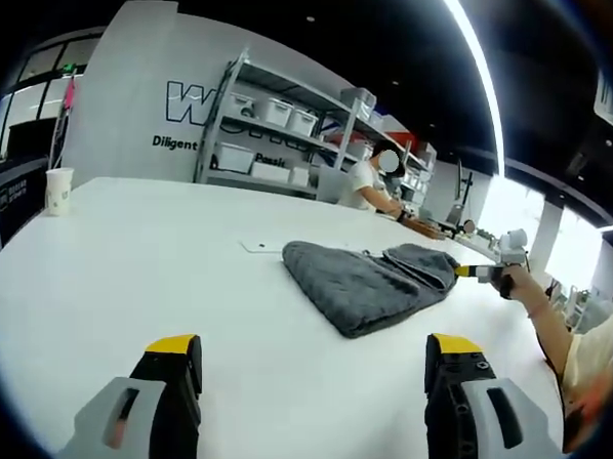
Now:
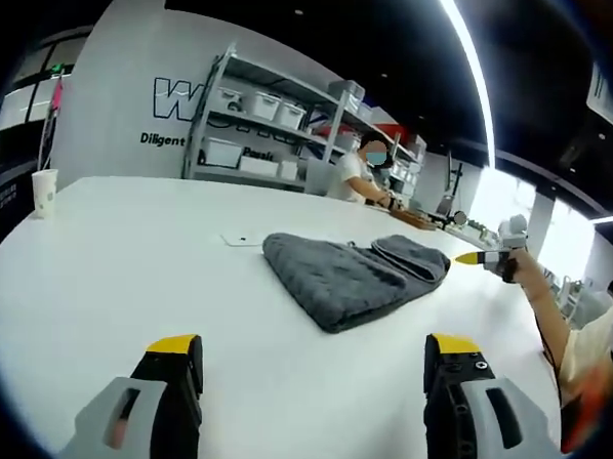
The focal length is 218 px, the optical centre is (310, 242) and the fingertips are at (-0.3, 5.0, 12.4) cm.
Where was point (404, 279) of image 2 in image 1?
[417, 288]
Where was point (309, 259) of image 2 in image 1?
[327, 267]
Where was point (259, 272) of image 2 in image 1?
[278, 278]
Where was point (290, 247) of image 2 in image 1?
[309, 255]
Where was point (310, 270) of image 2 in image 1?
[328, 278]
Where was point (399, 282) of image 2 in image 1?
[412, 290]
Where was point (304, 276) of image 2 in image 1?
[324, 283]
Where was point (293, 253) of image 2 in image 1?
[312, 261]
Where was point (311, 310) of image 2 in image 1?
[331, 316]
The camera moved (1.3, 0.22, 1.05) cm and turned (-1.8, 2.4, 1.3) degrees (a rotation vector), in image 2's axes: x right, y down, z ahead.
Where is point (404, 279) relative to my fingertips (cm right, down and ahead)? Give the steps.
Match in image 1: (417, 288)
Lens distortion: too large to triangulate
Estimated depth ≈ 27.7 cm
Right of the camera ≈ 12.9 cm
Down from the camera ≈ 5.2 cm
From the fingertips = (right, down, depth) - fingertips = (12.9, 5.2, 27.7) - (-0.3, 5.0, 12.4) = (13.2, 0.2, 15.3) cm
If I closed now, would that point be between the fingertips? no
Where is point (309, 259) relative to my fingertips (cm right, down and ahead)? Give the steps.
Match in image 1: (327, 267)
Lens distortion: small
Corrected for the turn = (327, 267) rotated by (1.8, -2.4, -1.3) degrees = (318, 260)
Parallax in x = 318 - 309 = 9 px, too small to triangulate
Estimated depth ≈ 28.2 cm
Right of the camera = (x - centre x) · depth / focal length = (309 - 310) · 28.2 / 218 = -0.1 cm
Down from the camera = (y - centre y) · depth / focal length = (259 - 242) · 28.2 / 218 = 2.2 cm
From the fingertips = (right, down, depth) - fingertips = (-0.1, 2.2, 28.2) - (-0.3, 5.0, 12.4) = (0.2, -2.8, 15.8) cm
If I closed now, would that point be between the fingertips? no
